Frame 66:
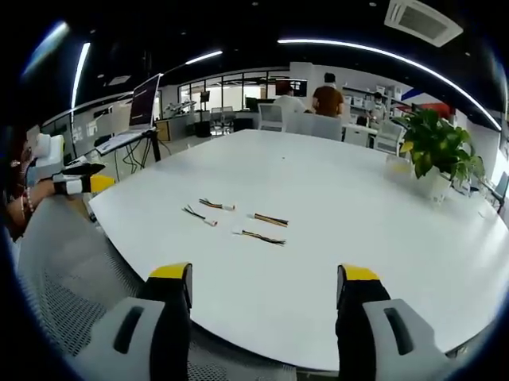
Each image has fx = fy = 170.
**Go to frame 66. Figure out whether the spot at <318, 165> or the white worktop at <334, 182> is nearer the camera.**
Going with the white worktop at <334, 182>.

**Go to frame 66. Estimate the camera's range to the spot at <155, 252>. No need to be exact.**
24 centimeters, roughly.

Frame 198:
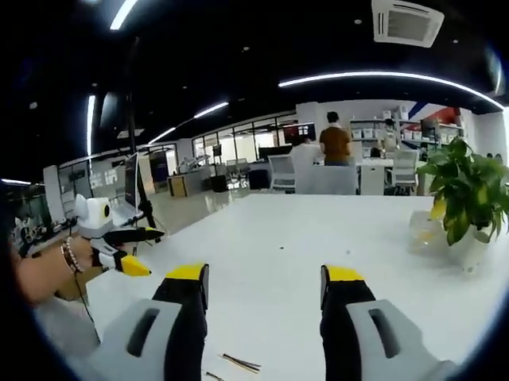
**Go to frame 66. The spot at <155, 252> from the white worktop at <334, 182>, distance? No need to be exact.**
Best guess: 49 centimeters.

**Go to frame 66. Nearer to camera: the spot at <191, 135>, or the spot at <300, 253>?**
The closer one is the spot at <300, 253>.

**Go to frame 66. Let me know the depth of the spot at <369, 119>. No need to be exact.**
Maybe 318 centimeters.

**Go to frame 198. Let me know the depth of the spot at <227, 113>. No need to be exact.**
Somewhere near 561 centimeters.

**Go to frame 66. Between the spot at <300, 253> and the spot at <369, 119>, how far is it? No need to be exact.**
I get 433 centimeters.

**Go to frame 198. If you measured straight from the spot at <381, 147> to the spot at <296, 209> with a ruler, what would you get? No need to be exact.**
My estimate is 374 centimeters.

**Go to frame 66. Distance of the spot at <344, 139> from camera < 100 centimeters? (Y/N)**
N

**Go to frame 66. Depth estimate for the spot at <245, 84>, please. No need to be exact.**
Maybe 522 centimeters.

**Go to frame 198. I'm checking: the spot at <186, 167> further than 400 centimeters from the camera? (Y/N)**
Y

